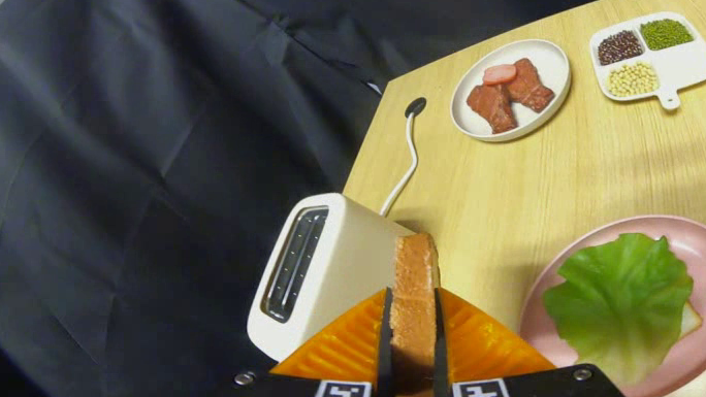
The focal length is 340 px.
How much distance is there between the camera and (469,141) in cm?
46.9

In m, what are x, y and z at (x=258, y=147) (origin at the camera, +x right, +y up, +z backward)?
(-0.281, 0.161, -0.960)

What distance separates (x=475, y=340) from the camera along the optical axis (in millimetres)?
99

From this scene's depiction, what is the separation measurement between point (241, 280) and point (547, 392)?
3.116 ft

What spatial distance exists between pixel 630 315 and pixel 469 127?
369mm

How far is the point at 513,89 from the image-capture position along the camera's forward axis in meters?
0.415

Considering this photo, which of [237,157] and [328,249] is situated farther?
[237,157]

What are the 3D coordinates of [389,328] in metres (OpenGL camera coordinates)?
(0.011, -0.054, -0.114)

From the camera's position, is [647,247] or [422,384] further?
[647,247]

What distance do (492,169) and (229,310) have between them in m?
0.823

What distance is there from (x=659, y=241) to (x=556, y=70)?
0.317m

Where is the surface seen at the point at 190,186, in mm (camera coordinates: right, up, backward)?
(-456, 25, -870)

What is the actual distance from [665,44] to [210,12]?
1.114 meters

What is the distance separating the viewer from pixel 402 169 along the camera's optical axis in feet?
1.853

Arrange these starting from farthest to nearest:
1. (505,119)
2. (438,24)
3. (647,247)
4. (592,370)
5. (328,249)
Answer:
(438,24)
(505,119)
(328,249)
(647,247)
(592,370)

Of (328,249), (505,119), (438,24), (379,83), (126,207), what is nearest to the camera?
(328,249)

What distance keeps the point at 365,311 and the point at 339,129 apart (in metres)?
0.989

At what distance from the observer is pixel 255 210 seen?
37.45 inches

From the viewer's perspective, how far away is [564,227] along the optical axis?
0.958ft

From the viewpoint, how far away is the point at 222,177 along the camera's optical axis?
2.989 ft

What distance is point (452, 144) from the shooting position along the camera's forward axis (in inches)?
19.39

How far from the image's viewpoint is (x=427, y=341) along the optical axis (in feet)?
0.341
